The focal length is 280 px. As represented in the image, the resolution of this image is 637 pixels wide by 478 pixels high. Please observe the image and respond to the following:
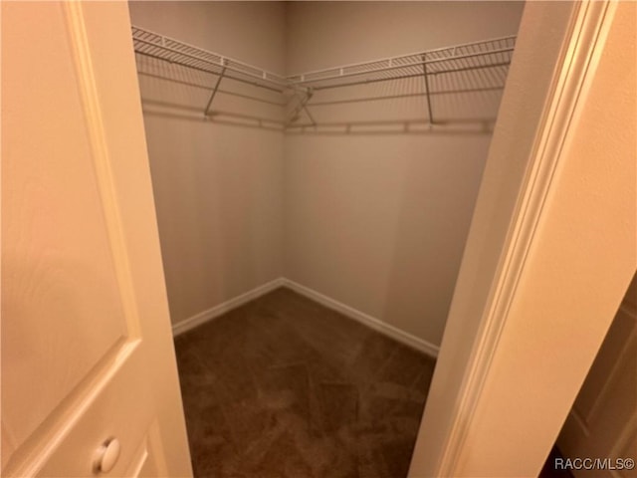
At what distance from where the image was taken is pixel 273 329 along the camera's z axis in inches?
83.5

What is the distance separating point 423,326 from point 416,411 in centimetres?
58

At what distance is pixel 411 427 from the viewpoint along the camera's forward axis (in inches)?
55.7

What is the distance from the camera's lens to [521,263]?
56 centimetres

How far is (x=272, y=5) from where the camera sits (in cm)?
201

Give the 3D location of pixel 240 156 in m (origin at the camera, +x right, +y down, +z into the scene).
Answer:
(-0.59, -0.62, 2.10)

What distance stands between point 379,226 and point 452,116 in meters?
0.79

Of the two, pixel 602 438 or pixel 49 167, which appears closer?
pixel 49 167

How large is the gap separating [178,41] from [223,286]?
1.62 metres

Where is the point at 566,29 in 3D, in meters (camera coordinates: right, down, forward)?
(0.40, -0.34, 0.45)

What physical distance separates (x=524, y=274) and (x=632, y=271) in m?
0.20

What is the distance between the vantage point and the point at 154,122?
63.9 inches

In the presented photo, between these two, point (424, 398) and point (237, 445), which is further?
point (424, 398)

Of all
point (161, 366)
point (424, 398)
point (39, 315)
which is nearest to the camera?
point (39, 315)

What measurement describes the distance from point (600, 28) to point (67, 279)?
2.71 ft

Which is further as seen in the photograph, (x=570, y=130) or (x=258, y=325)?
(x=258, y=325)

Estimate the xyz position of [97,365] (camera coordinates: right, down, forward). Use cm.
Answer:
(-32, 18, 40)

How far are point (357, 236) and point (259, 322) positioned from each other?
102 cm

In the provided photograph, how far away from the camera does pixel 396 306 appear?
6.69 ft

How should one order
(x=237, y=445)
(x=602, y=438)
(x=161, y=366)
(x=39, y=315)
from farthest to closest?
(x=237, y=445) → (x=602, y=438) → (x=161, y=366) → (x=39, y=315)

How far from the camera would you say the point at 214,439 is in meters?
1.31

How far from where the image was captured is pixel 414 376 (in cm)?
174

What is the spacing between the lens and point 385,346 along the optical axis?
200 centimetres
